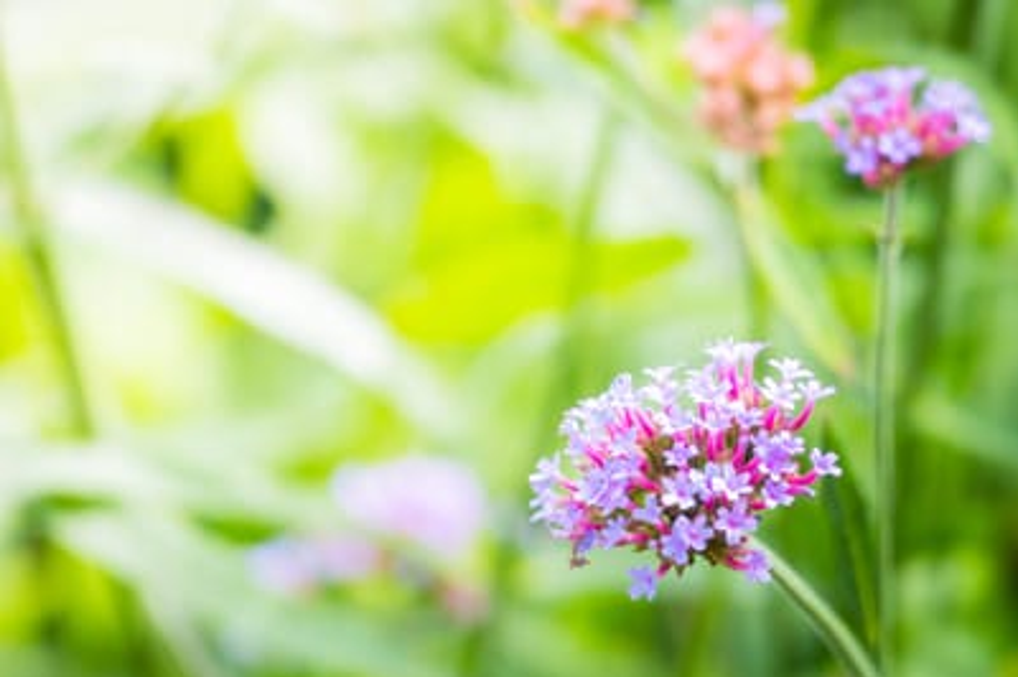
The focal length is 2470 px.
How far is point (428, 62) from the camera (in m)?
0.792
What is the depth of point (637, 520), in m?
0.338
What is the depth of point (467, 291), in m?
0.706
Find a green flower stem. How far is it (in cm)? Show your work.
Location: (886, 426)
Opposite edges: (881, 665), (892, 187)
Span in the image = √((892 - 881)² + (665 - 187)²) = 478 px
True span ≈ 7.5 cm
Depth = focal length × true span / span in the image = 2470 × 7.5 / 478 = 38.8 cm
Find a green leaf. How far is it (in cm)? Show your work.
Location: (255, 286)
Opposite edges: (62, 189), (449, 413)
Span in the image = √((449 - 62)² + (413 - 189)²) = 447 px
True span ≈ 10.6 cm
Depth = focal length × true span / span in the image = 2470 × 10.6 / 447 = 58.6 cm
